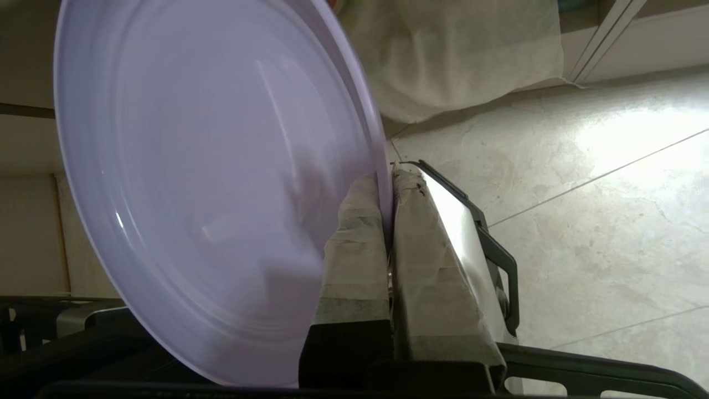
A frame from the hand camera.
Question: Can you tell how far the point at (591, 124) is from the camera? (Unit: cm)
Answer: Depth: 77.8 cm.

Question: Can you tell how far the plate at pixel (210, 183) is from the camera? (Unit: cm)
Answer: Depth: 19.4 cm.

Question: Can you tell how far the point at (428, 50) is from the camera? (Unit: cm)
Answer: Depth: 48.2 cm.

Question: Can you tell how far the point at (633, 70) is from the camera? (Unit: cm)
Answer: Depth: 65.7 cm.

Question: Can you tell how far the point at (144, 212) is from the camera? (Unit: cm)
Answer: Depth: 20.6 cm.

